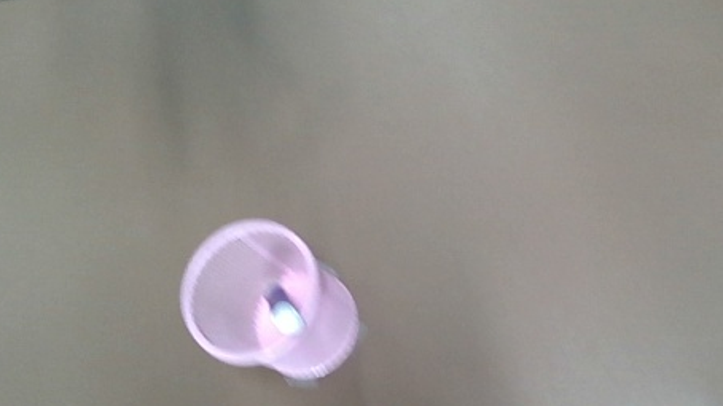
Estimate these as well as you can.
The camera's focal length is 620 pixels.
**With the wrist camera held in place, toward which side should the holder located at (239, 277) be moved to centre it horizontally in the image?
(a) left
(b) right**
(b) right

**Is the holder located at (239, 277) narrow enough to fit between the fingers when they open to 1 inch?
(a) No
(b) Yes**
(a) No

